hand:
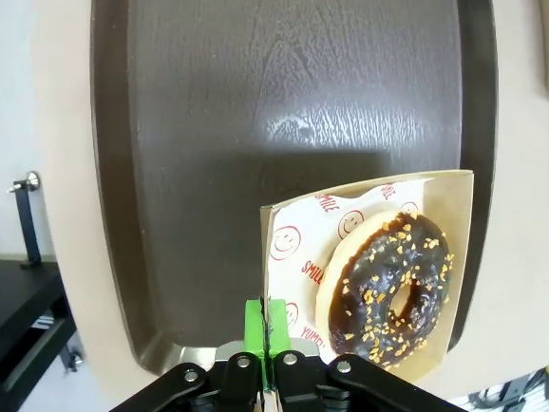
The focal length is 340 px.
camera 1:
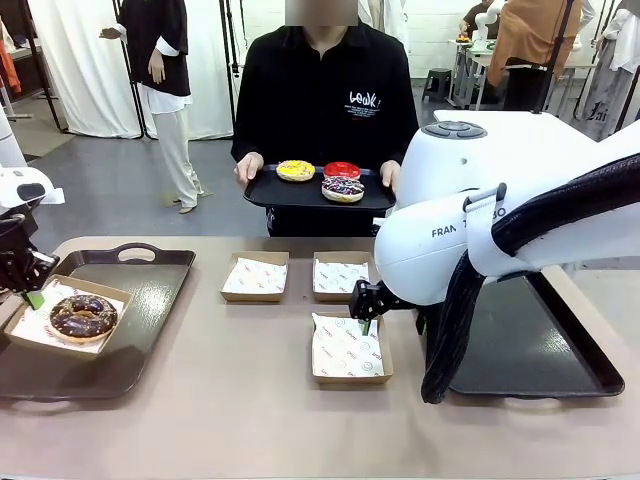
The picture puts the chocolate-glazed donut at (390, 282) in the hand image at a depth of 16.3 centimeters.
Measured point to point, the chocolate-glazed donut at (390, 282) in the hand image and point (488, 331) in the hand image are 23.9 centimeters apart.
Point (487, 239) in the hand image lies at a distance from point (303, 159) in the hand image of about 18.7 centimeters.
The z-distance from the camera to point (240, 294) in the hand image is 26.7 centimeters.
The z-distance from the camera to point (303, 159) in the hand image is 24.0 centimeters.
